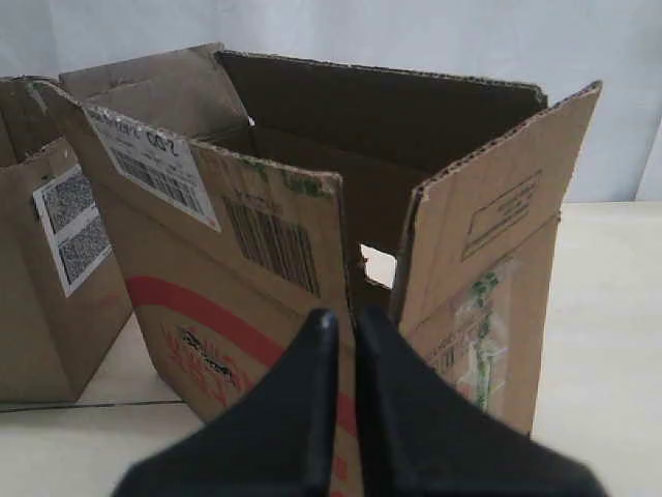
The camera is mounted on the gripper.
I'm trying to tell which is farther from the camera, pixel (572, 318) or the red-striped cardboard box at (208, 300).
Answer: Pixel (572, 318)
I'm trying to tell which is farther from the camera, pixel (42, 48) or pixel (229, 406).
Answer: Pixel (42, 48)
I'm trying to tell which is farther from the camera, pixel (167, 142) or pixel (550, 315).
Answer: Pixel (550, 315)
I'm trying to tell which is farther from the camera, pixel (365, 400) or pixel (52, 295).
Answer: Pixel (52, 295)
